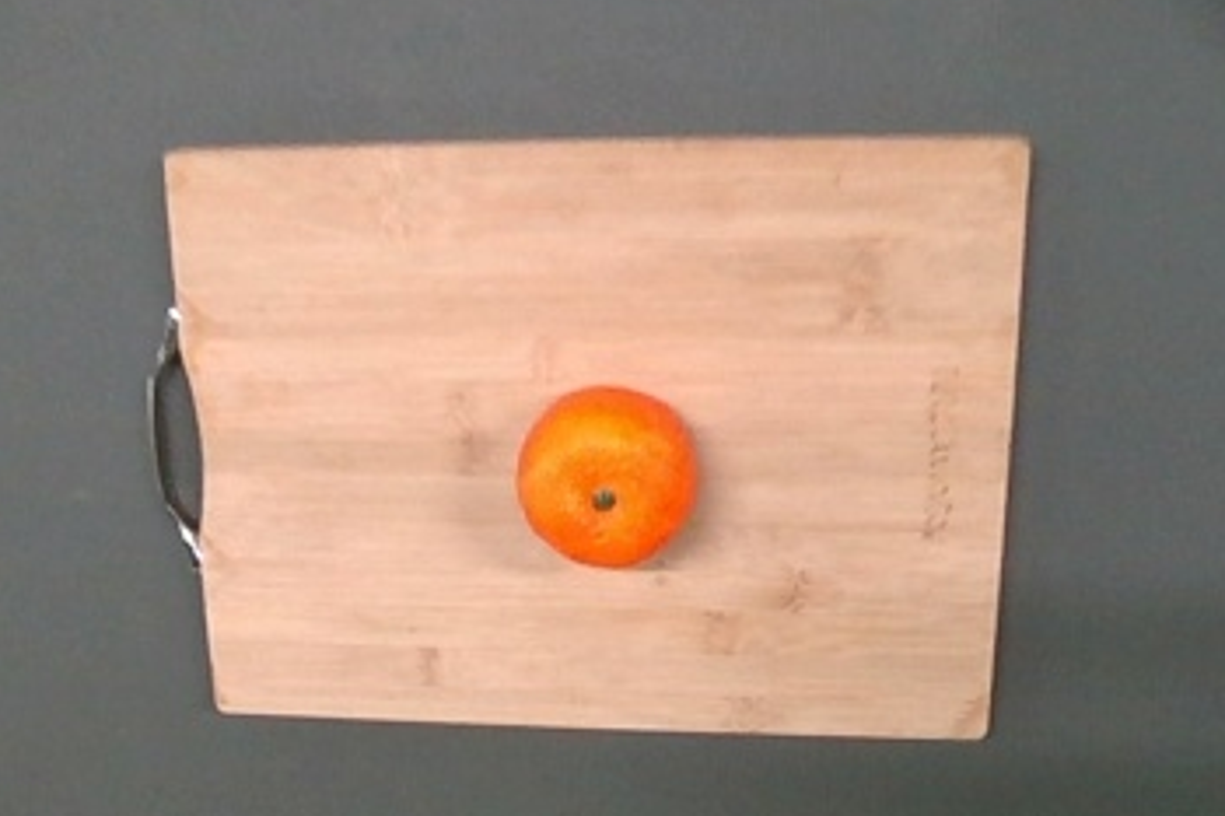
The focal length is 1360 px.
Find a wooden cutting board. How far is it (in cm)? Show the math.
Pixel: (390, 309)
Edges: (198, 419), (1010, 439)
Size in pixels = sqrt((1010 - 198)**2 + (439 - 419)**2) = 812 px
Actual size ~ 32.4 cm
Depth = focal length * actual size / size in pixels = 1360 * 32.4 / 812 = 54.3 cm
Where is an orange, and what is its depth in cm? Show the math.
Pixel: (607, 460)
Edges: (605, 386), (605, 565)
Size in pixels = 565 - 386 = 179 px
Actual size ~ 6.6 cm
Depth = focal length * actual size / size in pixels = 1360 * 6.6 / 179 = 50.1 cm
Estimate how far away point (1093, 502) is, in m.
0.535
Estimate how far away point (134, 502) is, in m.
0.581
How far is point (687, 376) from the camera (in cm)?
52.9
